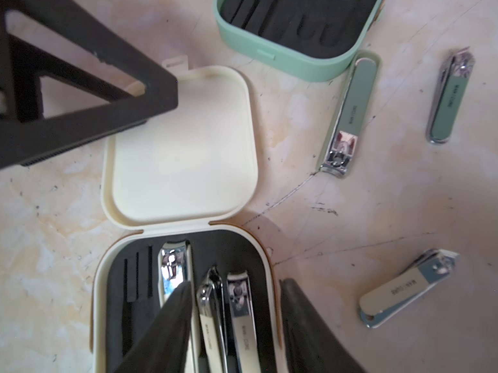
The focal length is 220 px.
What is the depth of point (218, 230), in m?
0.13
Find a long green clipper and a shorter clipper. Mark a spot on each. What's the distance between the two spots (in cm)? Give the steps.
Long green clipper: pixel (348, 120), depth ≈ 13.8 cm
Shorter clipper: pixel (449, 100), depth ≈ 13.8 cm
Gap in the image plane ≈ 6.6 cm
Depth gap = 13.8 - 13.8 = 0.0 cm
Total distance = √(gap in the image plane² + depth gap²) = √(6.6² + 0.0²) = 6.6 cm
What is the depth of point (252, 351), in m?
0.12
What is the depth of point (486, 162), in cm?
13.3
